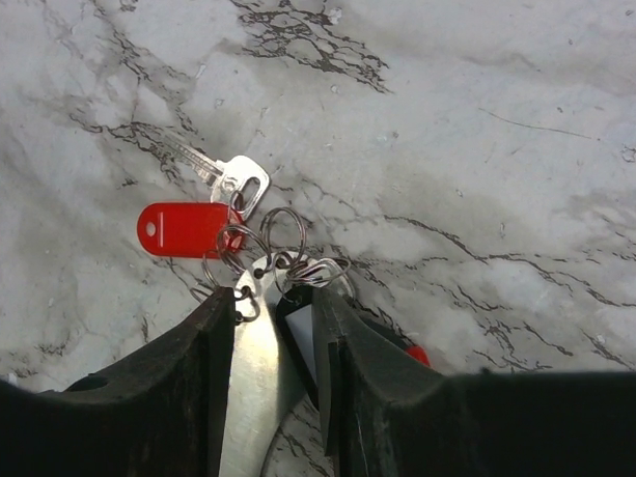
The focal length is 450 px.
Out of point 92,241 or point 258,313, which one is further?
point 92,241

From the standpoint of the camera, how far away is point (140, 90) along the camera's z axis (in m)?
0.19

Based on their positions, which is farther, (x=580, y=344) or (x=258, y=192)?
(x=258, y=192)

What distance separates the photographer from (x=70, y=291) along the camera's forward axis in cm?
19.6

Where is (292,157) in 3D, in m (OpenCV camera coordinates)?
(-0.010, -0.031, 0.173)

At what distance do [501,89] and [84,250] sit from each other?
0.18 metres

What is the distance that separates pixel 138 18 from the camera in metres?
0.20

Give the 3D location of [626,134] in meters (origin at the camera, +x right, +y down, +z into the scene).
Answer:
(0.096, -0.033, 0.145)

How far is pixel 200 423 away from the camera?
3.72 inches

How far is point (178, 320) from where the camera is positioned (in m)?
0.18

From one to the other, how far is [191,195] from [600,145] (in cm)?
14.7

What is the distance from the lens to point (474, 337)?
5.99 inches

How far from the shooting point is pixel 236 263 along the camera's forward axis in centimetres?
17.4

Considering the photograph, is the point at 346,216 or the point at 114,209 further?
the point at 114,209

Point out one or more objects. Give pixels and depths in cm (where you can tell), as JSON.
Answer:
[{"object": "red-headed key", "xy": [183, 228], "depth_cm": 18.0}, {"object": "keyring", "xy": [297, 268]}]

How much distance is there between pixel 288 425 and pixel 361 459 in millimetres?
107

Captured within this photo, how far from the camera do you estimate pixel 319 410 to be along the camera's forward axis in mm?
155

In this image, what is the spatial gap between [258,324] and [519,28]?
5.42 inches
